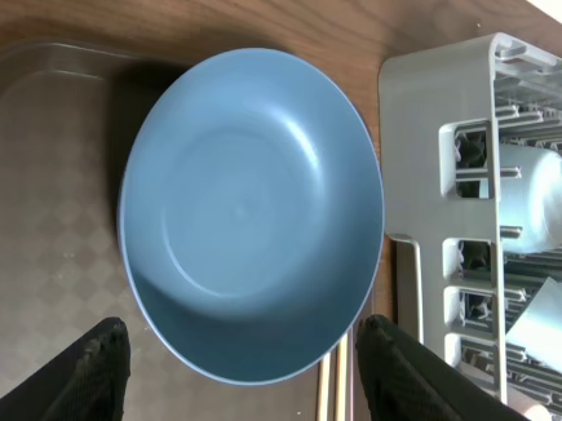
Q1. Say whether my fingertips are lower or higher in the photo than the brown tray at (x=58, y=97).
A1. lower

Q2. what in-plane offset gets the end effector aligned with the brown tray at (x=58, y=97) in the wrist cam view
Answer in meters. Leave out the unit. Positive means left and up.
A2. 0.102, 0.016

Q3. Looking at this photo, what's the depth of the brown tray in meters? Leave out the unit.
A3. 0.230

